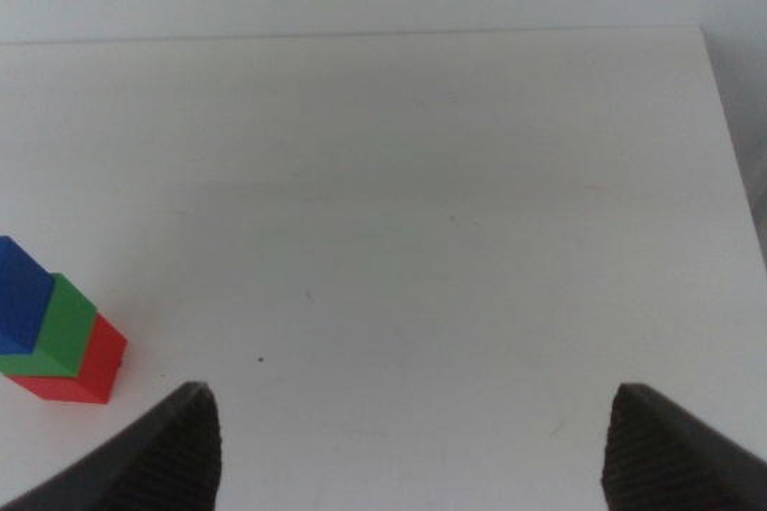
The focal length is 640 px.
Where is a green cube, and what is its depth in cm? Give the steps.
Position in the image: (56, 359)
Edges: (19, 375), (86, 300)
Span in pixels = √((86 − 19)² + (375 − 300)²) = 101 px
Real span ≈ 6.3 cm
Depth = focal length × real span / span in pixels = 640 × 6.3 / 101 = 39.9 cm
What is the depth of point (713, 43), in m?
0.623
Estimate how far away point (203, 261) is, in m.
0.521
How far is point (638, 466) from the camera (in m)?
0.105
